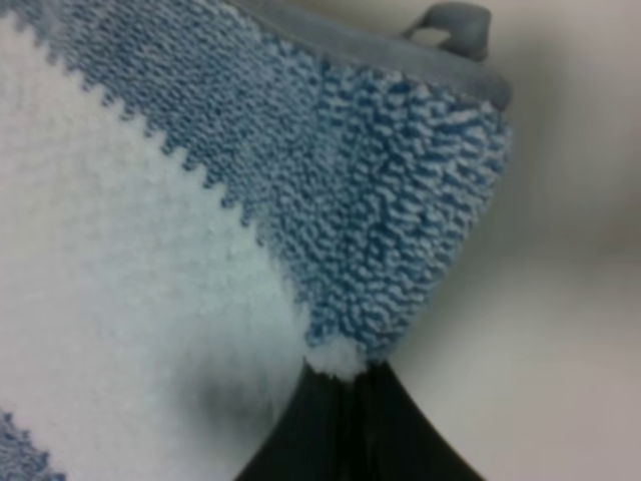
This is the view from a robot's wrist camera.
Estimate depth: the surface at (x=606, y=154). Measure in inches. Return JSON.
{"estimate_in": 9.9}
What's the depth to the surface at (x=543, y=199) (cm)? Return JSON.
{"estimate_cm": 25.6}
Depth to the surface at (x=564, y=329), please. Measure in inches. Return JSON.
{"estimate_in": 11.2}
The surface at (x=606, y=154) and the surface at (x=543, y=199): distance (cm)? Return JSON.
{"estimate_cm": 3.0}
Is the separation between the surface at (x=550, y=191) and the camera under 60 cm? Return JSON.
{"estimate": true}
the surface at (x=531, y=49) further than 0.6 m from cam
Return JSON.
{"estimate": false}
